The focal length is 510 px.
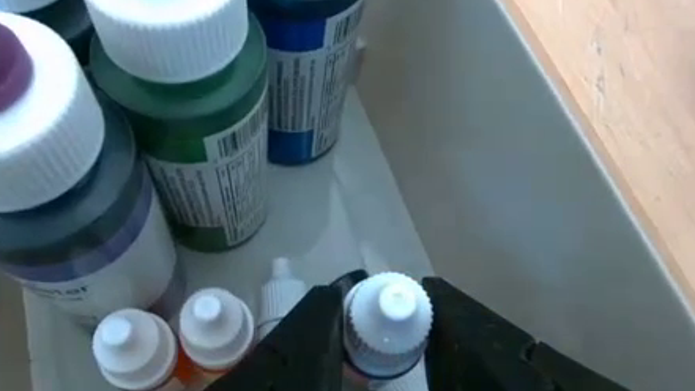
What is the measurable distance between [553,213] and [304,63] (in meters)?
0.069

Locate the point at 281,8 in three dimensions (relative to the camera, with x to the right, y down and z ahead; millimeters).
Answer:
(-15, -41, 113)

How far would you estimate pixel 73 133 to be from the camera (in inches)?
2.92

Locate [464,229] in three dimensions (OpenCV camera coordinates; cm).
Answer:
(3.3, 1.0, 14.6)

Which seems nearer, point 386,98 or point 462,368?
point 462,368

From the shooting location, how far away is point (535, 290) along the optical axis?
0.120m

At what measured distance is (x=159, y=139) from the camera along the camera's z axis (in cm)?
10.1

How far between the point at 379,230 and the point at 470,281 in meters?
0.037

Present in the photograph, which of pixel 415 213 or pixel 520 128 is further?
pixel 415 213

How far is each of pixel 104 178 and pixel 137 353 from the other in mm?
42

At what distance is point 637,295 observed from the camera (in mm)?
92

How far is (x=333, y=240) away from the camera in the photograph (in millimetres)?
169

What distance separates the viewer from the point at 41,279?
93 mm

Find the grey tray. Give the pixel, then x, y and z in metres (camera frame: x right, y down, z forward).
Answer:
(566, 240), at (0.046, 0.009, 0.107)

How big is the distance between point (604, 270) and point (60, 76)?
9.9cm

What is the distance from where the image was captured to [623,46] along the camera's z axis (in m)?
0.230

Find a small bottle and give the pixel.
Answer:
(388,319)

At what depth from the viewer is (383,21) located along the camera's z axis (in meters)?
0.165

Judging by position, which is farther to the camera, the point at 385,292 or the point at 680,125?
the point at 680,125
